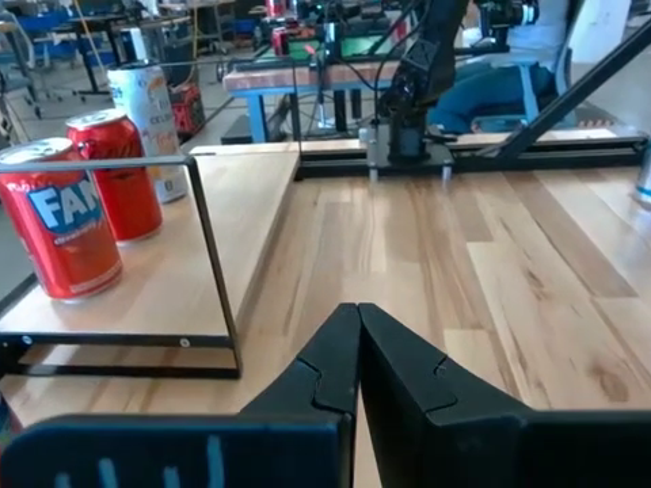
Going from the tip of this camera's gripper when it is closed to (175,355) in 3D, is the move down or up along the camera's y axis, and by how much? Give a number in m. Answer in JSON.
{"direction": "down", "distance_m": 0.073}

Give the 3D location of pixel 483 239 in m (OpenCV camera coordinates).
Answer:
(0.177, -0.005, 0.495)

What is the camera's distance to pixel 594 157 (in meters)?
0.645

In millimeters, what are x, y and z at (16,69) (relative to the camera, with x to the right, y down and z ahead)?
(-3181, -1795, 4441)

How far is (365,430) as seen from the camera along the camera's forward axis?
0.291 metres

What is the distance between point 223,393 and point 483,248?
310mm

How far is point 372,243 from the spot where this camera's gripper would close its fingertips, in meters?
0.396

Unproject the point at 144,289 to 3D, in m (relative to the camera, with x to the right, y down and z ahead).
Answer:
(-0.156, 0.039, 0.373)

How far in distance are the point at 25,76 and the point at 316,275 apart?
17.242 ft

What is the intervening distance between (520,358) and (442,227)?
0.218m

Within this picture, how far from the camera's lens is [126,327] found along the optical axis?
0.331 meters

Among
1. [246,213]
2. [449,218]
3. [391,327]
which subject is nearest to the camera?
[391,327]

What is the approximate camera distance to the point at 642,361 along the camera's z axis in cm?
32.8

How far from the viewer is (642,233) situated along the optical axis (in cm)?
48.0

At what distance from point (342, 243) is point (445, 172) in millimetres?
229

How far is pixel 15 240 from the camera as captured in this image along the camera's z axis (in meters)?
2.538

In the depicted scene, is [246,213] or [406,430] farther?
[246,213]

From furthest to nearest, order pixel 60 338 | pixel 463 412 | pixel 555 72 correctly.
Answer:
pixel 555 72
pixel 60 338
pixel 463 412

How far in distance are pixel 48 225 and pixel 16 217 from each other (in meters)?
0.025

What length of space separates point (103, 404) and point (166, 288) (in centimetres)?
10.1

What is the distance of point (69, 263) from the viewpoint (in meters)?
0.344

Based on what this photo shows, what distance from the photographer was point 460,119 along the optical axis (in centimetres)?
211.9

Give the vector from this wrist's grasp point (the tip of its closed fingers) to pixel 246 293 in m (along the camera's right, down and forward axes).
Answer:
(-0.074, 0.021, 0.253)

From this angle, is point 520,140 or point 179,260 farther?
point 520,140

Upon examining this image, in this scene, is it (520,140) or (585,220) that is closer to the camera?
(585,220)

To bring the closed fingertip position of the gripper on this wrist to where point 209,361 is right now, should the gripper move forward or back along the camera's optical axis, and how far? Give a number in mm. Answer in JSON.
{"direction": "forward", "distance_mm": 245}

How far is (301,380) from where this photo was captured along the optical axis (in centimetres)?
6.6
